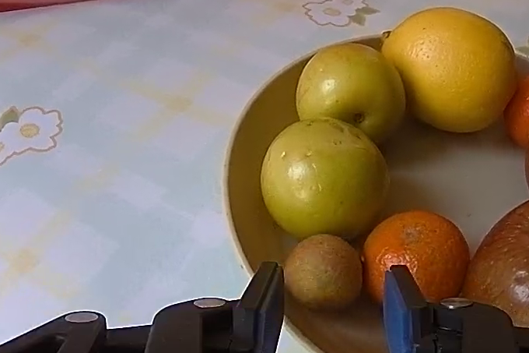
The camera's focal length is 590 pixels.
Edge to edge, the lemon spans 5.1 cm.
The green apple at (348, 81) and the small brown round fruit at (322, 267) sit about 8.0 cm from each other.
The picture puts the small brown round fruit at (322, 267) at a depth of 18.4 cm.
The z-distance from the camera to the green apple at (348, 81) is 23.1 cm.
